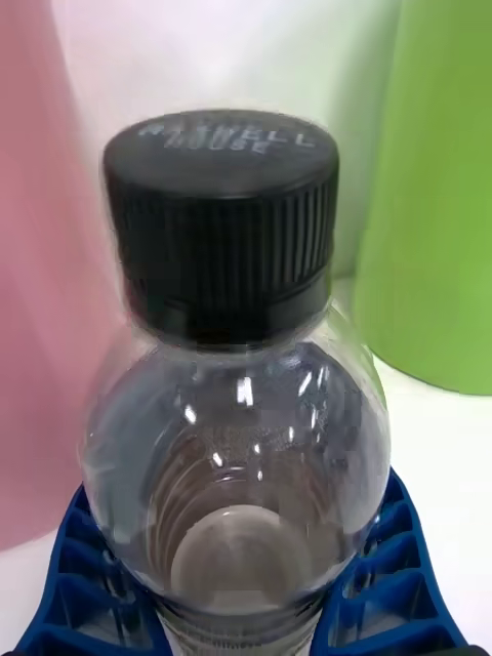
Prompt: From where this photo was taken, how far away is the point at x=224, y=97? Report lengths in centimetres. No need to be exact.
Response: Looks like 24 centimetres.

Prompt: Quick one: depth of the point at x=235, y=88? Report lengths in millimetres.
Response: Estimated at 243 millimetres.

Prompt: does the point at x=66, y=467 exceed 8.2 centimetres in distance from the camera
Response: yes

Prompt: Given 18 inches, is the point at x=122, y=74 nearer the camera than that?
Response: yes

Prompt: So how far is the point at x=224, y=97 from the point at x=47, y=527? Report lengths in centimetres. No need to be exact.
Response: About 26 centimetres.

